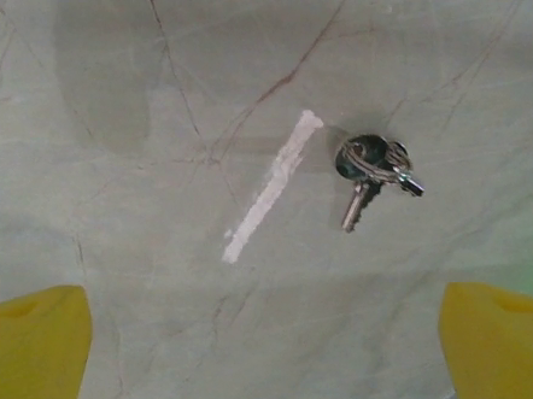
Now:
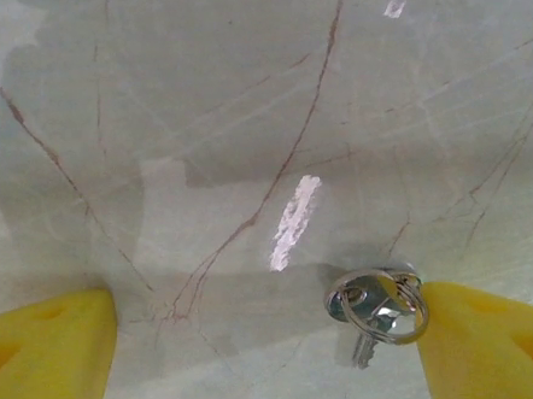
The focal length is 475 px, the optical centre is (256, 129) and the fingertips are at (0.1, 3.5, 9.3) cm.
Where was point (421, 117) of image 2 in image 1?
[427, 8]
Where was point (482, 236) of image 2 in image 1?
[457, 120]
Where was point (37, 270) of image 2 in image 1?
[110, 99]
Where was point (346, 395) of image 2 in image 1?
[329, 261]
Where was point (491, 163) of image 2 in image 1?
[472, 56]
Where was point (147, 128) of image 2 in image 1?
out of view
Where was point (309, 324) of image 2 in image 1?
[313, 184]
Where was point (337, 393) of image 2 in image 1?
[322, 258]
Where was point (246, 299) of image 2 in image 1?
[269, 152]
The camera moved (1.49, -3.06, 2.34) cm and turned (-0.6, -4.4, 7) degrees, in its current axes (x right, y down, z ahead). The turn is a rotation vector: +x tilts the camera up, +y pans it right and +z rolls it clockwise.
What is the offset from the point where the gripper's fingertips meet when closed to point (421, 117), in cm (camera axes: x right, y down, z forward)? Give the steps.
Same point in image 1: (427, 8)
Lens distortion: small
Without the rotation = (427, 8) rotated by (0.6, 4.4, -7) degrees = (453, -24)
Parallax in y = -24 - 117 = -141 px
Pixels from centre = -24 - 129 = -153 px
Depth = (focal length × move down - pixels from centre × move ahead) / parallax = (475 × (-3.06) - (-153) × 2.34) / (-141) = (-1453.5 - (-358.02)) / (-141) = -1095.48 / (-141) = 7.8 cm
Right of the camera = (x - centre x) × depth / focal length = (421 - 256) × 7.8 / 475 = 2.7 cm
Down from the camera = (y - centre y) × depth / focal length = (117 - 129) × 7.8 / 475 = -0.2 cm
From the fingertips = (right, down, depth) - fingertips = (2.7, -0.2, 7.8) - (0.1, 3.5, 9.3) = (2.6, -3.7, -1.5) cm
Between the fingers? no
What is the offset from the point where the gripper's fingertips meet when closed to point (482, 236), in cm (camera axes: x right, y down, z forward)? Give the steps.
Same point in image 1: (457, 120)
Lens distortion: small
Without the rotation = (457, 120) rotated by (0.6, 4.4, -7) degrees = (499, 87)
Parallax in y = 87 - 236 = -149 px
Pixels from centre = 87 - 129 = -42 px
Depth = (focal length × move down - pixels from centre × move ahead) / parallax = (475 × (-3.06) - (-42) × 2.34) / (-149) = (-1453.5 - (-98.28)) / (-149) = -1355.22 / (-149) = 9.1 cm
Right of the camera = (x - centre x) × depth / focal length = (482 - 256) × 9.1 / 475 = 4.3 cm
Down from the camera = (y - centre y) × depth / focal length = (236 - 129) × 9.1 / 475 = 2.0 cm
From the fingertips = (right, down, depth) - fingertips = (4.3, 2.0, 9.1) - (0.1, 3.5, 9.3) = (4.2, -1.5, -0.2) cm
Between the fingers? maybe
